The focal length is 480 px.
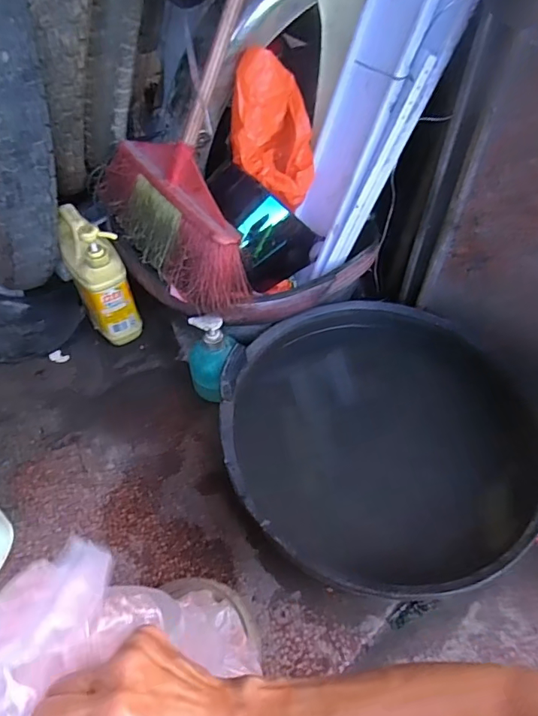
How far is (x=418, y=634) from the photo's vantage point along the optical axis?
0.628m

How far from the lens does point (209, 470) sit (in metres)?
0.742

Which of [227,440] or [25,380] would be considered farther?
[25,380]

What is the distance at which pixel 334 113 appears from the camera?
0.733 m

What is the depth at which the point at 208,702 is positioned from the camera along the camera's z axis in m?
0.279

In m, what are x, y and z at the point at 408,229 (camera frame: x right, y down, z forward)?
(0.233, -0.215, 0.809)

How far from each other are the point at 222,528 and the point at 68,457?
268 millimetres

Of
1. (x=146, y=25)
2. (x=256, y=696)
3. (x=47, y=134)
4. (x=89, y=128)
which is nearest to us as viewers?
(x=256, y=696)

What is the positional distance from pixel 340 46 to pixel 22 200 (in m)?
0.510

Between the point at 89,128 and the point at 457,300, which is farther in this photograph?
the point at 89,128

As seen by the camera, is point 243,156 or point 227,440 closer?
point 227,440

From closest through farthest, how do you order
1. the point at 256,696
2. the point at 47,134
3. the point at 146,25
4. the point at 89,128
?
the point at 256,696 → the point at 47,134 → the point at 89,128 → the point at 146,25

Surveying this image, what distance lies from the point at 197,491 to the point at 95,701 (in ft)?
1.562

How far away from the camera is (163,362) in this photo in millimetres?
873

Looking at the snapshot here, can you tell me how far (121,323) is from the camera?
831 millimetres

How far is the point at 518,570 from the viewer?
0.685m

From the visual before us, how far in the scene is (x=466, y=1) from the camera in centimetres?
55.5

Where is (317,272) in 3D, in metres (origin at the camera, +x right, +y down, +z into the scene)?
(0.081, -0.142, 0.808)

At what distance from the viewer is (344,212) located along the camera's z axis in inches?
28.96

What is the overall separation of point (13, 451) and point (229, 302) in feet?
1.379

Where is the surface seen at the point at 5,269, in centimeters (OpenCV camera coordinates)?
(-41.9, -14.2, 77.0)

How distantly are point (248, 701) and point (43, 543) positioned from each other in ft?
1.610

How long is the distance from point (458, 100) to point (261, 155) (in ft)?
1.012
